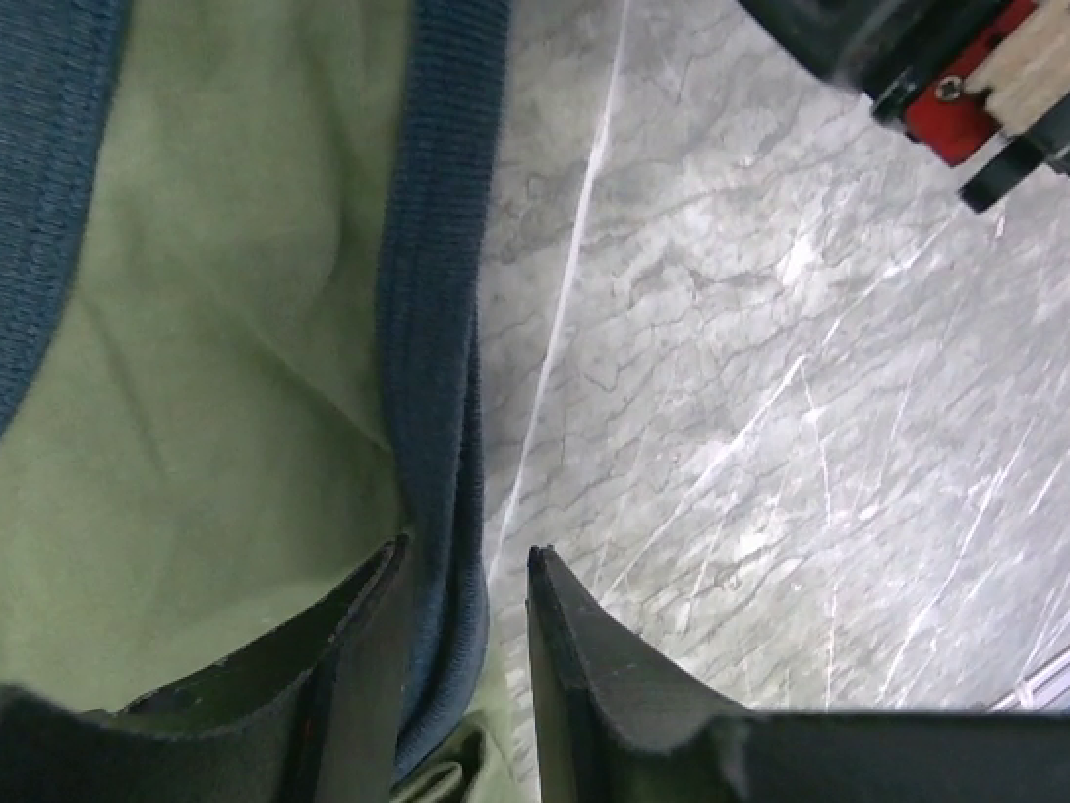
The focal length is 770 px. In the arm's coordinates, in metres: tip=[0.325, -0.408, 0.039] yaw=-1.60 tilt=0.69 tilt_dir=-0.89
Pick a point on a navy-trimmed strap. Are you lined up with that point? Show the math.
Navy-trimmed strap: at (44, 50)
Going straight down, the gripper lands at: (441, 535)
Gap right in the image ≈ -0.053 m
Gap up in the image ≈ 0.088 m
Image right, in the arm's axes = (cos(yaw), sin(yaw)) = (cos(-1.60), sin(-1.60)) = (-0.029, -1.000)
Image up, in the arm's axes = (-sin(yaw), cos(yaw)) = (1.000, -0.029)
Move = gap right × image right + gap up × image up = -0.053 × (-0.029, -1.000) + 0.088 × (1.000, -0.029) = (0.090, 0.050) m
Target = tip + move = (0.325, -0.408) + (0.090, 0.050) = (0.415, -0.358) m
Length of the move = √(0.090² + 0.050²) = 0.103 m
Lined up (within 0.02 m)? 0.103 ≥ 0.02, so no
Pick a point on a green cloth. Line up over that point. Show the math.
Green cloth: at (189, 475)
Going straight down, the gripper lands at: (441, 535)
Gap right in the image ≈ -0.044 m
Gap up in the image ≈ 0.020 m
Image right, in the arm's axes = (cos(yaw), sin(yaw)) = (cos(-1.60), sin(-1.60)) = (-0.029, -1.000)
Image up, in the arm's axes = (-sin(yaw), cos(yaw)) = (1.000, -0.029)
Move = gap right × image right + gap up × image up = -0.044 × (-0.029, -1.000) + 0.020 × (1.000, -0.029) = (0.021, 0.043) m
Target = tip + move = (0.325, -0.408) + (0.021, 0.043) = (0.346, -0.365) m
Length of the move = √(0.021² + 0.043²) = 0.048 m
Lined up already (within 0.02 m)? 0.048 ≥ 0.02, so no
